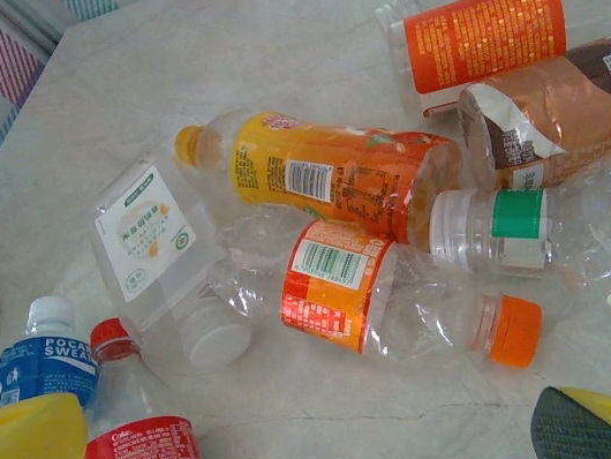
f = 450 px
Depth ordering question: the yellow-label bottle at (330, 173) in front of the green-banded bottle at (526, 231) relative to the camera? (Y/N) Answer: N
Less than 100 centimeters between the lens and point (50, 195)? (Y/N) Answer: Y
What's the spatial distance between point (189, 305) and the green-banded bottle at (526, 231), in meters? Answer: I'd say 0.175 meters.
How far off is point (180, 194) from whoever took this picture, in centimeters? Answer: The depth is 29.5 centimeters.
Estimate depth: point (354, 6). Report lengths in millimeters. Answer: Maybe 388 millimeters.
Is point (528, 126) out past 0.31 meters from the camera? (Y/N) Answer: N
